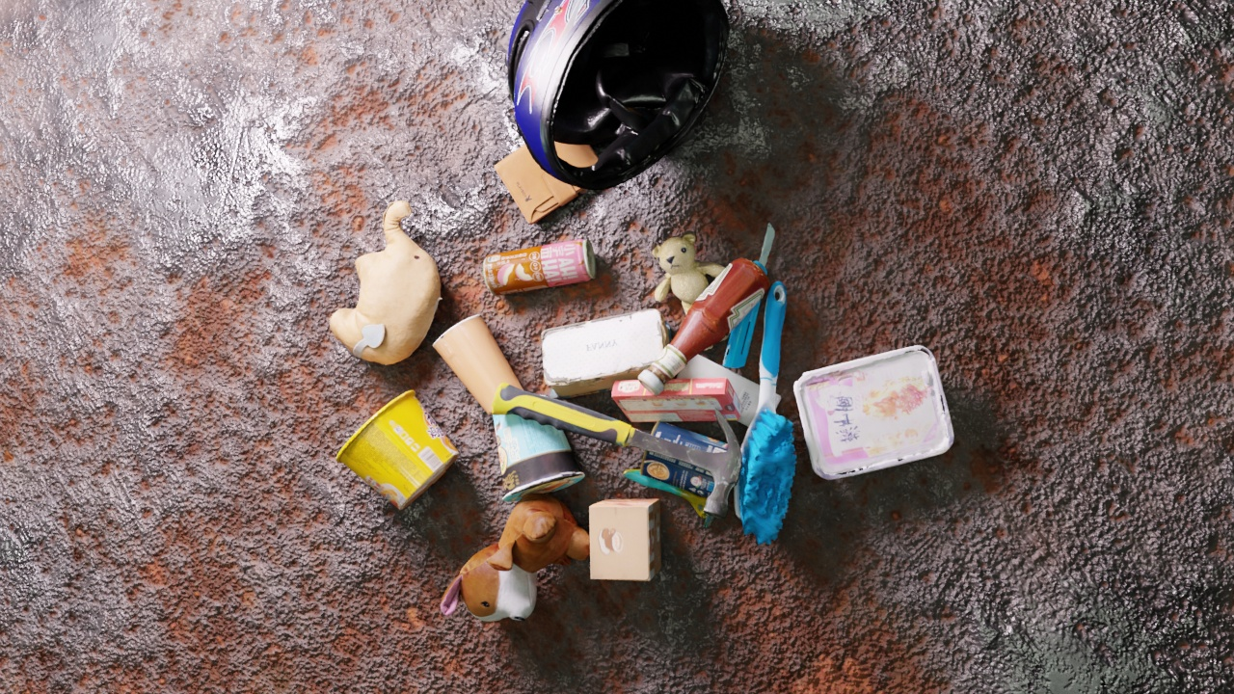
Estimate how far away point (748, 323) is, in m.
1.151
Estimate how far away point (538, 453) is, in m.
1.117
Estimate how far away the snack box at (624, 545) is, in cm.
113.8
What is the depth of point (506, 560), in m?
1.077
